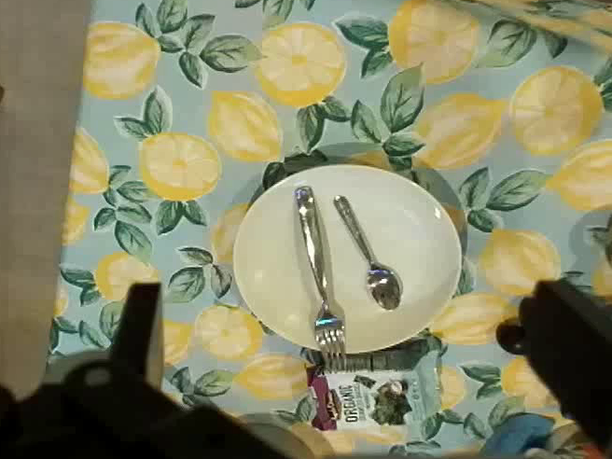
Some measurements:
the white dinner plate at [421, 243] real width = 220 millimeters
the white dinner plate at [421, 243] ↔ the silver fork at [316, 266] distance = 104 millimeters
